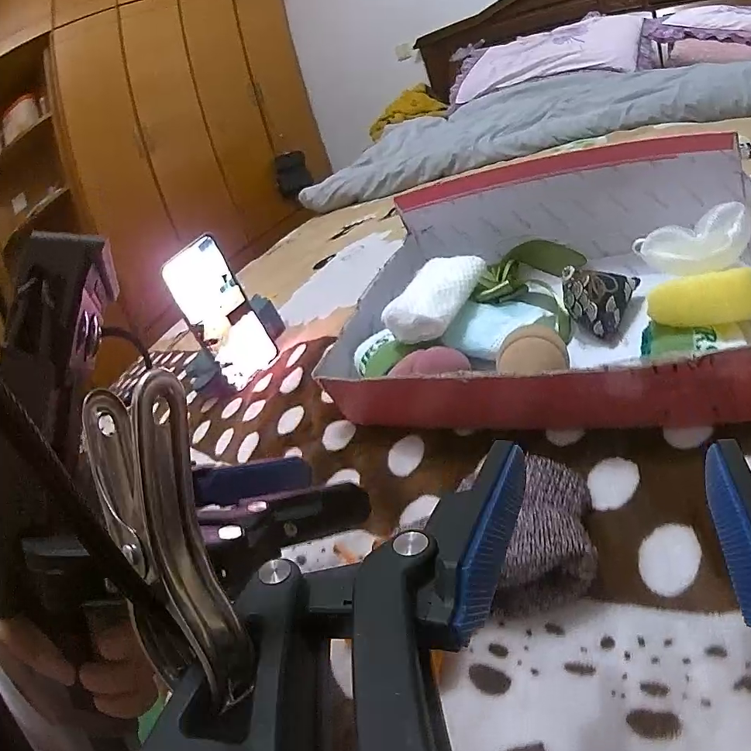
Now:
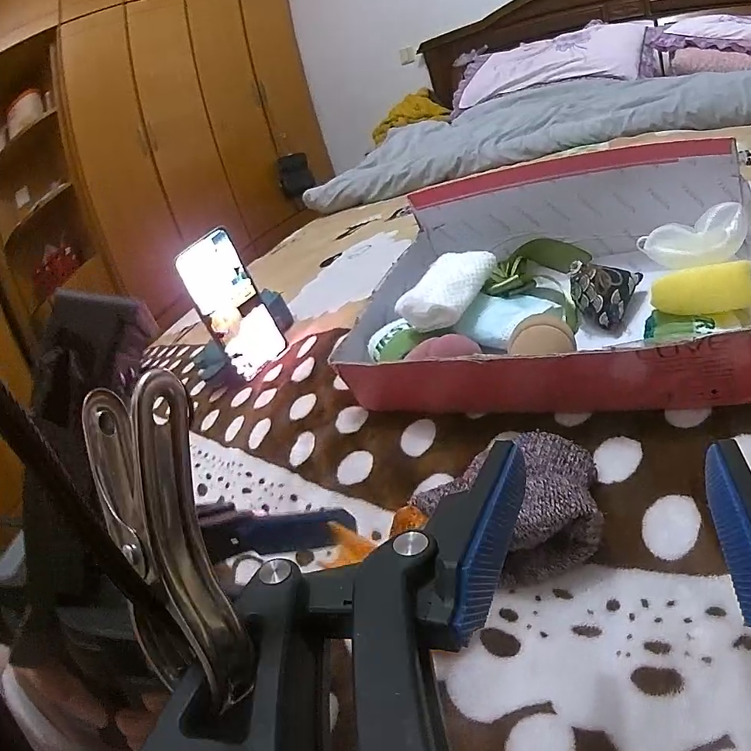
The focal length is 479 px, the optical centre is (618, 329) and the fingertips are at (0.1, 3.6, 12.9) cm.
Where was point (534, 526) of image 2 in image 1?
[523, 566]
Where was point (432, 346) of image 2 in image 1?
[418, 361]
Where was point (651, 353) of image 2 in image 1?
[647, 371]
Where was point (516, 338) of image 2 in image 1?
[505, 350]
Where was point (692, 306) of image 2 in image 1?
[692, 317]
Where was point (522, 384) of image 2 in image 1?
[511, 401]
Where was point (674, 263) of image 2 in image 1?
[673, 268]
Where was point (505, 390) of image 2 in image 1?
[493, 406]
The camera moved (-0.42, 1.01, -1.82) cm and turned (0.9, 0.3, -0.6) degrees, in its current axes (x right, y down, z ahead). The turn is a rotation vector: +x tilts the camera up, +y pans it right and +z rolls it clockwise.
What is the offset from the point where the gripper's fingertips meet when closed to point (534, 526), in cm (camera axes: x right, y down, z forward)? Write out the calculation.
In image 1: (523, 566)
Lens distortion: too large to triangulate
Depth by eye ≈ 16.9 cm
Right of the camera ≈ -3.2 cm
Down from the camera ≈ 7.5 cm
From the fingertips = (right, down, depth) − fingertips = (-3.2, 7.5, 16.9) − (0.1, 3.6, 12.9) = (-3.3, 3.9, 4.0) cm
Between the fingers? no
